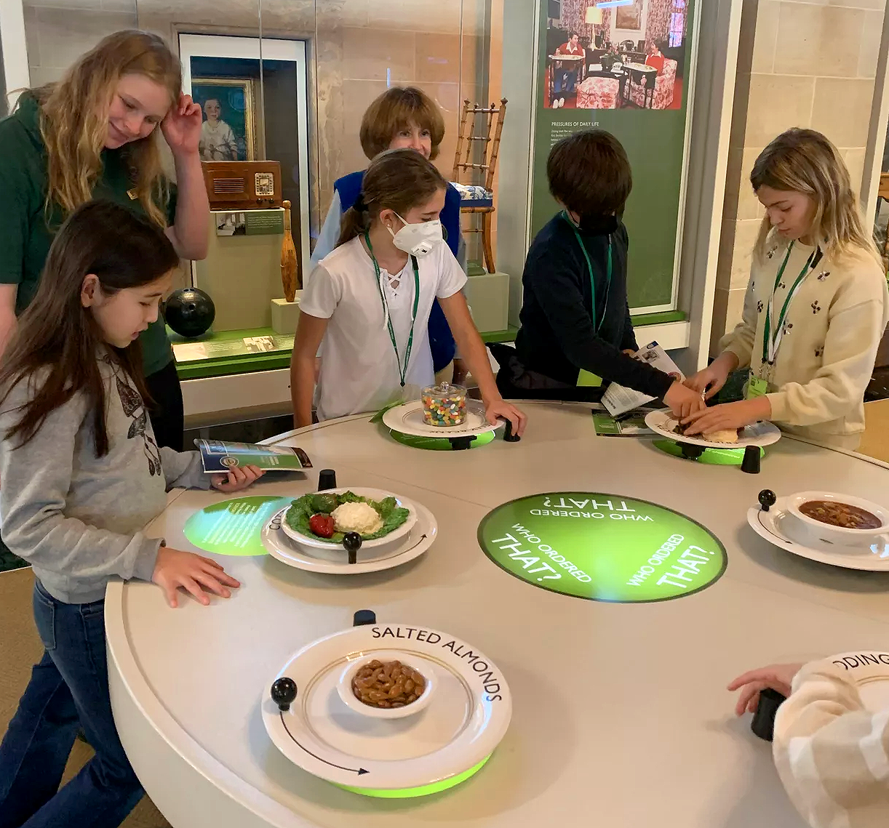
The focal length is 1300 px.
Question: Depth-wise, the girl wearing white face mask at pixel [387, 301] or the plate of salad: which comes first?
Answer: the plate of salad

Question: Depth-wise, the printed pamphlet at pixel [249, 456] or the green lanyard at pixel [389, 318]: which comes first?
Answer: the printed pamphlet

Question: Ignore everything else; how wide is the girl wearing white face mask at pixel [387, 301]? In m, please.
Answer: 0.37 m

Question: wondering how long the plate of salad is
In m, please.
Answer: 0.23 m

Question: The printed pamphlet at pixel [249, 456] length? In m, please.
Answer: 0.22 m

